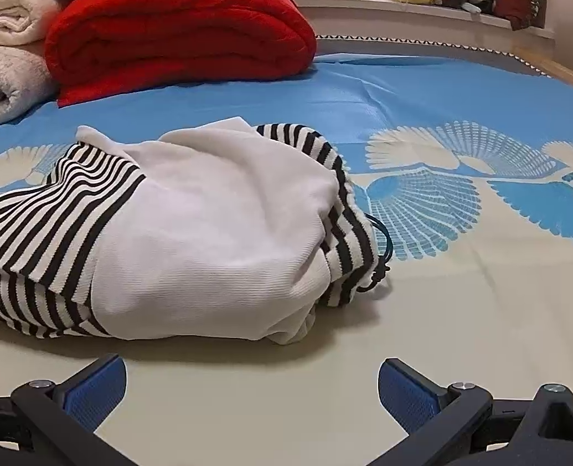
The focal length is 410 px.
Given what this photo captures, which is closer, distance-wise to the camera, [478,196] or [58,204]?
[58,204]

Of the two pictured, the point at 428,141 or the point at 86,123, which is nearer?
the point at 428,141

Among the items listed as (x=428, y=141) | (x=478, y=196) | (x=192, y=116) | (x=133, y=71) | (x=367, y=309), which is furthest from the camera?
(x=133, y=71)

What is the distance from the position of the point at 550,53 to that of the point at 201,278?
167.8 centimetres

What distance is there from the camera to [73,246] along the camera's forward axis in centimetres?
25.1

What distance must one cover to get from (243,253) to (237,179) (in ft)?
0.301

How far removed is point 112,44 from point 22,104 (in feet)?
0.831

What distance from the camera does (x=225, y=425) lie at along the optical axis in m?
0.220

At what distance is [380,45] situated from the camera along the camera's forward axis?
1.163 meters

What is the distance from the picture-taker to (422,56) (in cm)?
108.0

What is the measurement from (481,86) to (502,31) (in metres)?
0.676

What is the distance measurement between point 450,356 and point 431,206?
0.203m

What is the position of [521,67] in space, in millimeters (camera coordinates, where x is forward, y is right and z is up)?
(1120, 776, 549)

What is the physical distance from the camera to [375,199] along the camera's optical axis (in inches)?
17.19

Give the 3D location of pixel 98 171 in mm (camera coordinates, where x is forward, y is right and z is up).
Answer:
(339, -166, 57)

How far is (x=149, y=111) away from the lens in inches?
28.38

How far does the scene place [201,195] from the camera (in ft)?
0.998

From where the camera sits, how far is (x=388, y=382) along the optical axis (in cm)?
12.2

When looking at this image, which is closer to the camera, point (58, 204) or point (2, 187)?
point (58, 204)

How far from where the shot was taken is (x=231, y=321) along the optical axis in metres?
0.246

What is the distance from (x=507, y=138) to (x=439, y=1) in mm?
1002

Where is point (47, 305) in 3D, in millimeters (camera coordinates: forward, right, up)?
(245, -163, -48)

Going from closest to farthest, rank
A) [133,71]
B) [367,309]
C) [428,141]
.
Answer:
[367,309]
[428,141]
[133,71]
